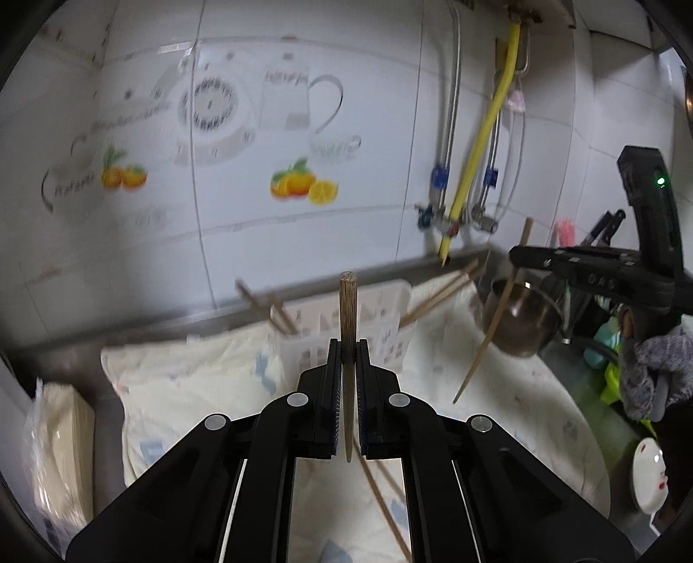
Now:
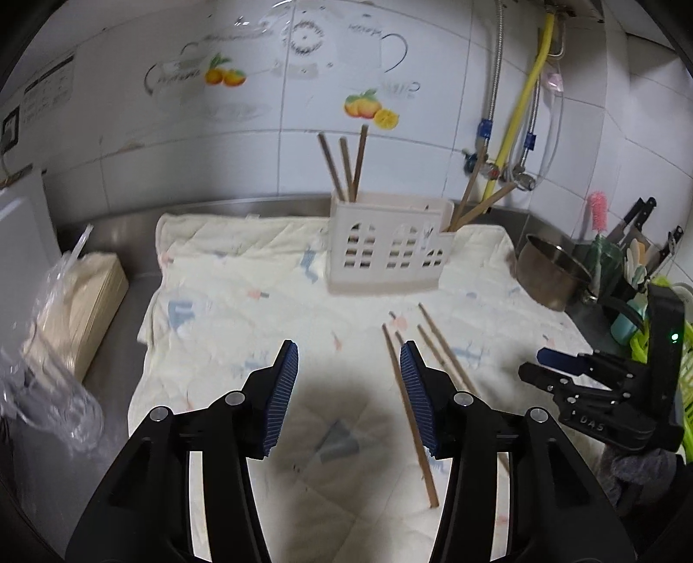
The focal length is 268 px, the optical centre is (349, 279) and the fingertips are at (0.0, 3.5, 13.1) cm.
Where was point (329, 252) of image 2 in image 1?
[281, 357]
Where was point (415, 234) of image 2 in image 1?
[372, 342]
